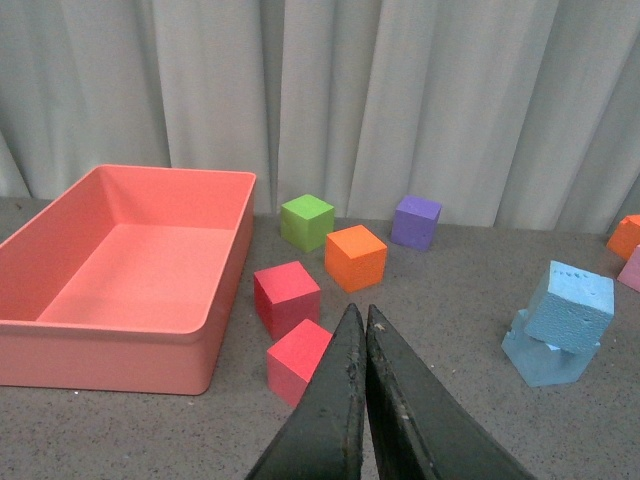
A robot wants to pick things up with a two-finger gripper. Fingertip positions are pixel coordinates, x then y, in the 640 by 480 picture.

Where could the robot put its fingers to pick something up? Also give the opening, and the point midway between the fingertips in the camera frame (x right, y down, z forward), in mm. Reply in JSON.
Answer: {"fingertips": [[524, 288], [614, 329]], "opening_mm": 85, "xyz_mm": [251, 63, 401]}

